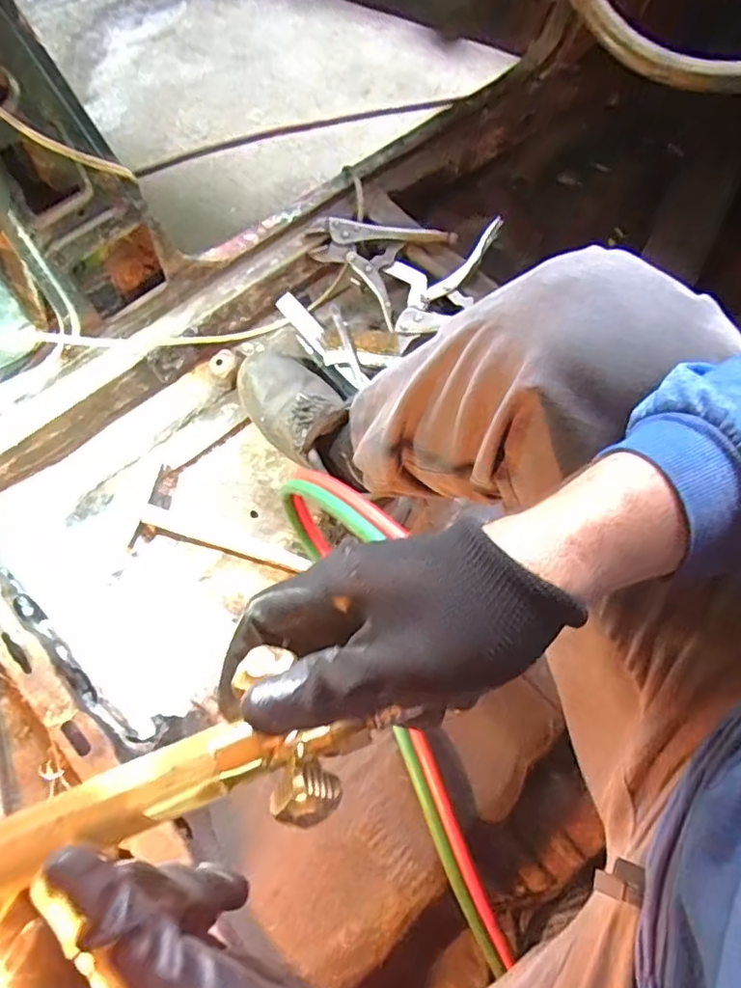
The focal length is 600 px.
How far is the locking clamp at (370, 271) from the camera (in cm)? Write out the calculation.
Opposite edges: (305, 232), (452, 237)
Real span ≈ 21.1 cm
Span in the image = √((452 - 305)² + (237 - 232)²) = 147 px
Depth = focal length × real span / span in the image = 600 × 21.1 / 147 = 86.1 cm
